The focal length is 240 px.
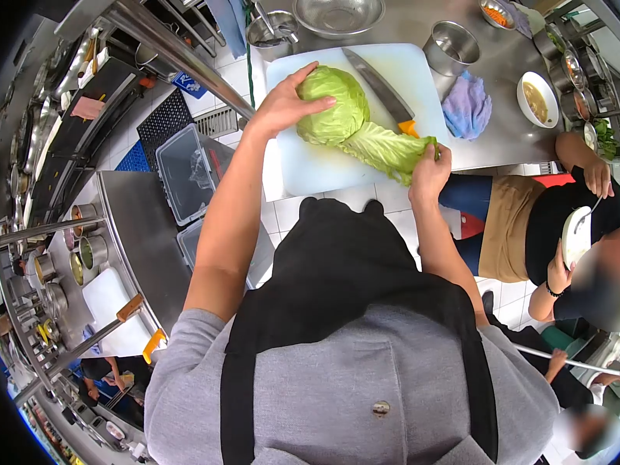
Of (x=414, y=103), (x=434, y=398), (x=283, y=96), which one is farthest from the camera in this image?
(x=414, y=103)

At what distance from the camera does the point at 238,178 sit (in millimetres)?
332

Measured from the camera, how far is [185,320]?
0.231 metres

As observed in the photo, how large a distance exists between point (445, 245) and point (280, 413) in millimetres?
345

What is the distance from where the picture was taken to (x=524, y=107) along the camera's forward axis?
370mm

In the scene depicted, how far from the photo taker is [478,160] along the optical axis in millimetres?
483

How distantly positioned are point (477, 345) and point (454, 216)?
4.725 ft

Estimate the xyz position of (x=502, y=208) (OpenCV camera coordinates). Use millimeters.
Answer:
(672, -77, 633)

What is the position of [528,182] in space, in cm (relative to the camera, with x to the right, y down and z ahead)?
(79.0, -17.5, 57.6)

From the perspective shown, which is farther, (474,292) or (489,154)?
(489,154)

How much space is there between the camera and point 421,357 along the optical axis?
0.162 meters

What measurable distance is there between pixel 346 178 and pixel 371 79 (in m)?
0.242

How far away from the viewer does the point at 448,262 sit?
1.115 feet

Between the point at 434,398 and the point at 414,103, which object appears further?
the point at 414,103

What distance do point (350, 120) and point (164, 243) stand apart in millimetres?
831

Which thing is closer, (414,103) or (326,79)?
(326,79)

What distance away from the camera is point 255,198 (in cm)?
35.1

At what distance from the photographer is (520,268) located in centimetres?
64.3

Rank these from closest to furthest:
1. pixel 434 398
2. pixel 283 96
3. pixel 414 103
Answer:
1. pixel 434 398
2. pixel 283 96
3. pixel 414 103

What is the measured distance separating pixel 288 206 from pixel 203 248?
111.2cm

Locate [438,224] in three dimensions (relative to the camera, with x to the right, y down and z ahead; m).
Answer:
(0.213, -0.012, 0.355)

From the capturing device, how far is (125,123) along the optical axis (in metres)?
1.437

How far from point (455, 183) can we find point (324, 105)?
598mm
